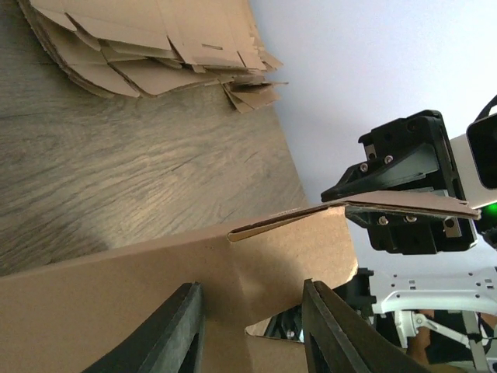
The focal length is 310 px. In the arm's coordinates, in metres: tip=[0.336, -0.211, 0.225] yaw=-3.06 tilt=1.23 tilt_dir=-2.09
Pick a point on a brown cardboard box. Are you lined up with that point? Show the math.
Brown cardboard box: pixel (67, 311)
Spot straight below the gripper: (91, 312)
Error right in the image ≈ -0.001 m
Error up in the image ≈ 0.001 m
Image right, in the arm's axes = (cos(yaw), sin(yaw)) = (cos(-3.06), sin(-3.06)) = (-0.997, -0.082)
Image up, in the arm's axes = (-sin(yaw), cos(yaw)) = (0.082, -0.997)
Move = error right × image right + error up × image up = -0.001 × (-0.997, -0.082) + 0.001 × (0.082, -0.997) = (0.001, -0.001) m
Target = tip + move = (0.336, -0.211) + (0.001, -0.001) = (0.337, -0.212) m
Distance to move = √(0.001² + (-0.001)²) = 0.001 m
Lined up (within 0.02 m)? 0.001 < 0.02, so yes
